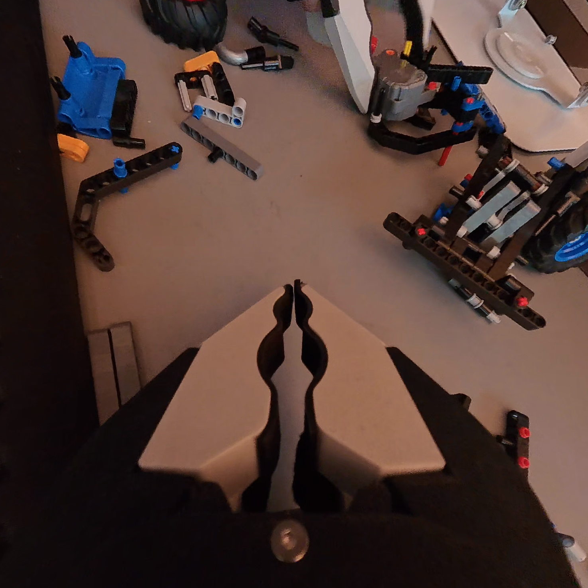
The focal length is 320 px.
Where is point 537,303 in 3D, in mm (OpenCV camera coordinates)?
(172, 8, 229)

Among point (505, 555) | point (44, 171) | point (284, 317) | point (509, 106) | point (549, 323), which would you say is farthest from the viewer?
point (509, 106)

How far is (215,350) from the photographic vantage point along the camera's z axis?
0.303 ft

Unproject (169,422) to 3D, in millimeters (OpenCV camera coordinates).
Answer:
(-28, 29, 70)

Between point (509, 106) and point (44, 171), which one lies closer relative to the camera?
point (44, 171)

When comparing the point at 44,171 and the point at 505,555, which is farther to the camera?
the point at 44,171

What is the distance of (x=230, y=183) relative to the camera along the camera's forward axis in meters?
0.20

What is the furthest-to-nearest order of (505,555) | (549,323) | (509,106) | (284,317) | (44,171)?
(509,106), (549,323), (44,171), (284,317), (505,555)

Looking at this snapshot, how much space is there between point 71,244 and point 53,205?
0.060 ft

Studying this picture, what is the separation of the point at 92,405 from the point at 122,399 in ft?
0.04

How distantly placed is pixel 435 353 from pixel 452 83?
189 millimetres

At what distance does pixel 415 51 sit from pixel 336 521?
0.962 ft

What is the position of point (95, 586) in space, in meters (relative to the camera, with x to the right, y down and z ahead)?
(-0.028, 0.040, 0.041)

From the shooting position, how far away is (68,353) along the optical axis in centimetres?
12.6

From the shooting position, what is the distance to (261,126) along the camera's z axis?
0.22 metres

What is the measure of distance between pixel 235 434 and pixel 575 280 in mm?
296

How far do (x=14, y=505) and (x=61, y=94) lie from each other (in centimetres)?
18.8

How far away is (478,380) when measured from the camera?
7.48 inches

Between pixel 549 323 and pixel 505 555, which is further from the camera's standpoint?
pixel 549 323

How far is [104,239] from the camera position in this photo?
0.536 feet

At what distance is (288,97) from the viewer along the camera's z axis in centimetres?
24.3

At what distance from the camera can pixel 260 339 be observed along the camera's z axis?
3.81 inches

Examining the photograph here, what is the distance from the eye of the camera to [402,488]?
58 mm
